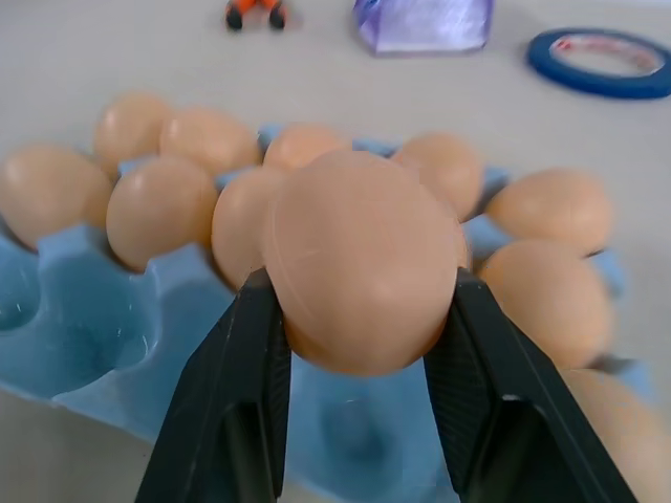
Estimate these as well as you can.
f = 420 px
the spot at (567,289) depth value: 11 cm.
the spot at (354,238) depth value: 7 cm.
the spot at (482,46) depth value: 33 cm.
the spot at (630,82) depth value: 29 cm.
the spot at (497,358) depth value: 6 cm.
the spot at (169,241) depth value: 13 cm.
